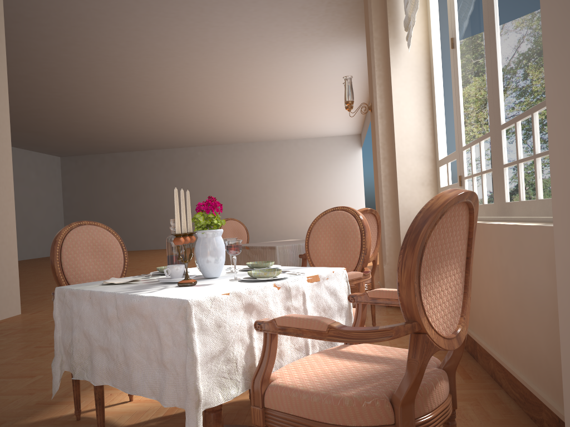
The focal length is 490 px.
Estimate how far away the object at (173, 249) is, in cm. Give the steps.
Opposite edges: (173, 219), (173, 278)
Real size ≈ 22.4 cm
Apparent size = 278 - 219 = 59 px
Depth = focal length × real size / apparent size = 490 × 22.4 / 59 = 186.0 cm
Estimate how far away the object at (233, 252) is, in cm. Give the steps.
Opposite edges: (228, 238), (236, 277)
Real size ≈ 15.9 cm
Apparent size = √((236 - 228)² + (277 - 238)²) = 40 px
Depth = focal length × real size / apparent size = 490 × 15.9 / 40 = 194.8 cm
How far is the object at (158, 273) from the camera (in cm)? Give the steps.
Opposite edges: (152, 271), (195, 271)
Real size ≈ 18.0 cm
Apparent size = 195 - 152 = 43 px
Depth = focal length × real size / apparent size = 490 × 18.0 / 43 = 205.1 cm
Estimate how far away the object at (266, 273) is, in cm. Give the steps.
Opposite edges: (247, 274), (281, 271)
Real size ≈ 11.5 cm
Apparent size = √((281 - 247)² + (274 - 271)²) = 34 px
Depth = focal length × real size / apparent size = 490 × 11.5 / 34 = 165.7 cm
